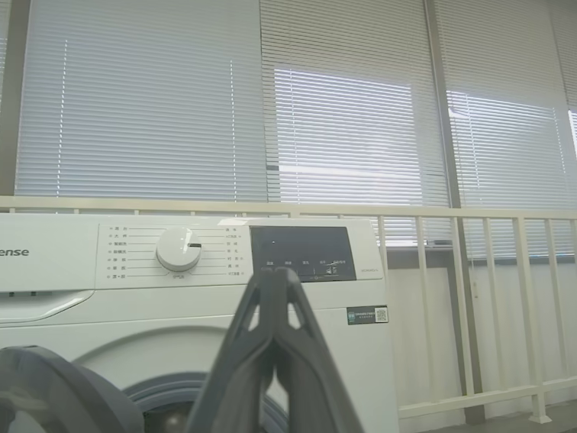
In this image, the depth of pixel 28,140 is roughly 1.14 m.
Straight-line distance, pixel 208,142 to pixel 28,140: 0.56 m.
The 3D distance between pixel 470,420 and pixel 293,92 comes to 1.49 m.
In the real scene, pixel 567,165 and pixel 504,328 are separated by 0.94 m, point to point.
Pixel 470,420 appears at a camera distance of 1.52 m.
Looking at pixel 530,151 and pixel 293,92, what sits nearer the lens is pixel 293,92.
